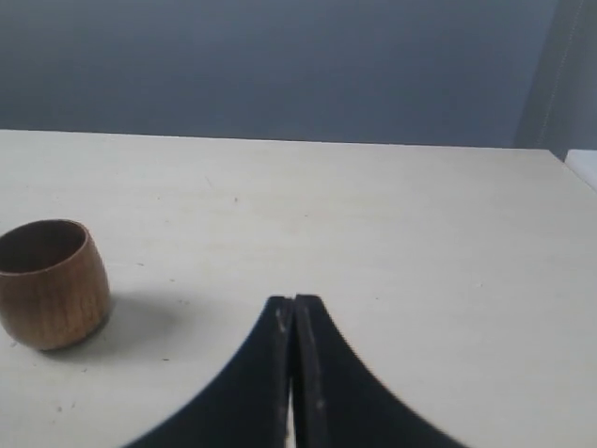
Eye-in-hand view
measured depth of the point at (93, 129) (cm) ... 93.5
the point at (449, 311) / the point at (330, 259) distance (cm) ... 11.6
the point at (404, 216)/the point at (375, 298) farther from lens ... point at (404, 216)
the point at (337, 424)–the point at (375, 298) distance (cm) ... 34.4
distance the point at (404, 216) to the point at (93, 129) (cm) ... 70.2
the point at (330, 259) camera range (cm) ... 44.6
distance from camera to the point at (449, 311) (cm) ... 39.3
